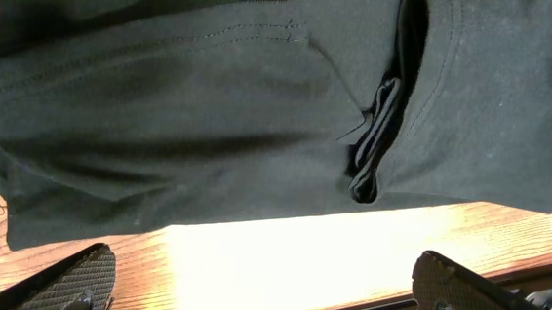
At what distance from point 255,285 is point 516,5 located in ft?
0.915

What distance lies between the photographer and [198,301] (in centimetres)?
28.5

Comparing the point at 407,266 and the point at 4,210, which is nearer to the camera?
the point at 4,210

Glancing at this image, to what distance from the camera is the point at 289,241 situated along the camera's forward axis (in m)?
0.266

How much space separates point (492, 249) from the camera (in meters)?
0.339

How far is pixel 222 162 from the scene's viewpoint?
19.6cm

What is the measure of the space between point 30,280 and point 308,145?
0.160 metres

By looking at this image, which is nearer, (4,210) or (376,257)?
(4,210)

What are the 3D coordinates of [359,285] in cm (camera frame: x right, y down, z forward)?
(8.4, 13.1, 32.4)

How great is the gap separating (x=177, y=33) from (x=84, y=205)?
11.5 centimetres

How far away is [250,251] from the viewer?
263 mm

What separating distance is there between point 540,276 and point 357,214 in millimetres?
269

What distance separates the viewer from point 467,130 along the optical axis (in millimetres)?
220

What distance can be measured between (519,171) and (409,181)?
0.100 m

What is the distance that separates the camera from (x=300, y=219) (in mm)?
255

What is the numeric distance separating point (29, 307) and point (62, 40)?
120mm

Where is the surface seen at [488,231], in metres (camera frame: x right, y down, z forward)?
(0.211, 0.076, 0.321)

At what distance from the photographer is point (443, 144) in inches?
8.74

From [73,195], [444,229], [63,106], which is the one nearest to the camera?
[63,106]

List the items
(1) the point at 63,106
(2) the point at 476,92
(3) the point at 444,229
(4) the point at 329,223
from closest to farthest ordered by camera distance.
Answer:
(1) the point at 63,106
(2) the point at 476,92
(4) the point at 329,223
(3) the point at 444,229

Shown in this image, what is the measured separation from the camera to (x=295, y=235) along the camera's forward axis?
264 mm

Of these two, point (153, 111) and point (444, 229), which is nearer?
point (153, 111)

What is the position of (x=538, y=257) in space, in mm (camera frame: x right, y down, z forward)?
(299, 117, 368)
